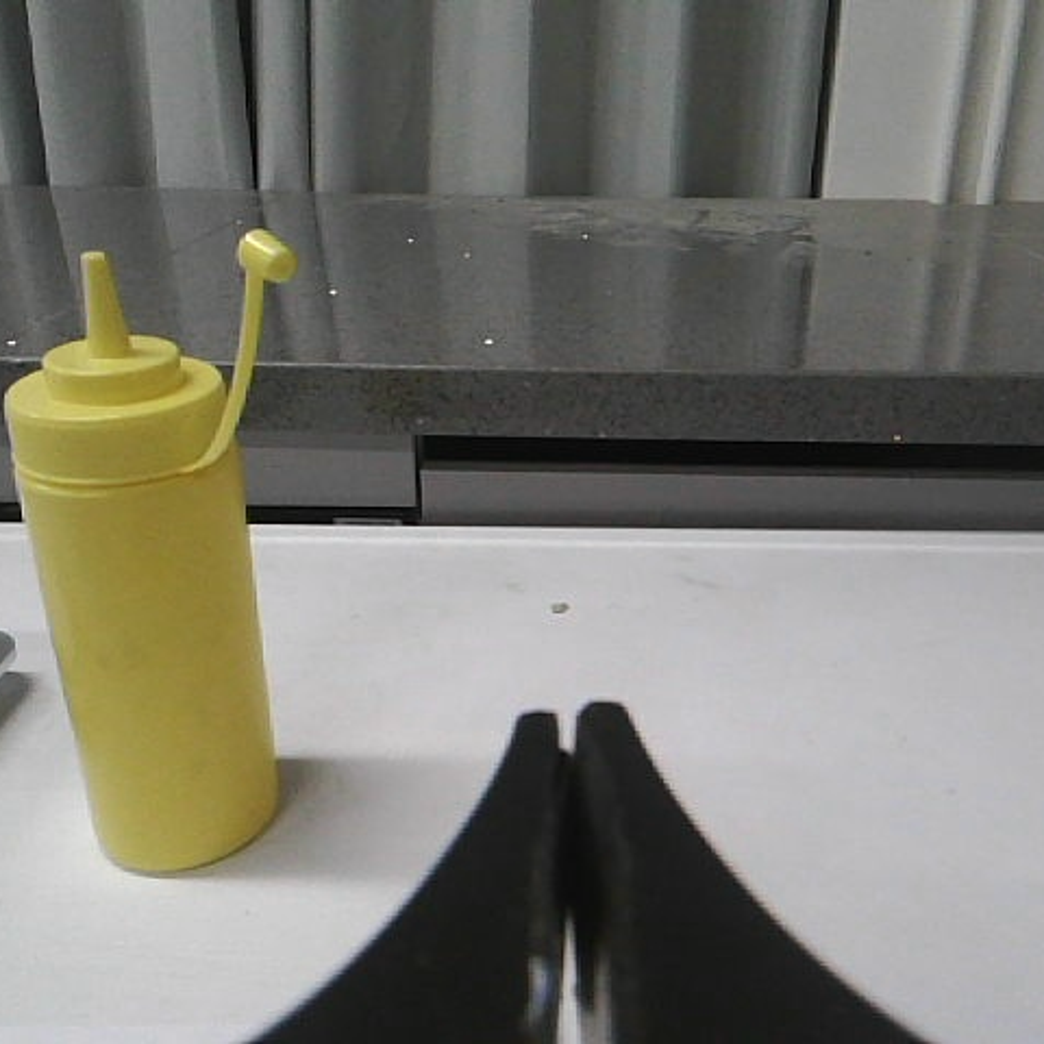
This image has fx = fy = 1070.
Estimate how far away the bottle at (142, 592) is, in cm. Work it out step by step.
True span ≈ 17.7 cm
Edge pixels: (134, 870), (150, 335)
Span in pixels = √((150 − 134)² + (870 − 335)²) = 535 px
Depth = focal length × true span / span in pixels = 1070 × 17.7 / 535 = 35.4 cm
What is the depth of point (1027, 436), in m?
0.584
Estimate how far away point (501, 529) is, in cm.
61.1
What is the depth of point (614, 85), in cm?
116.4
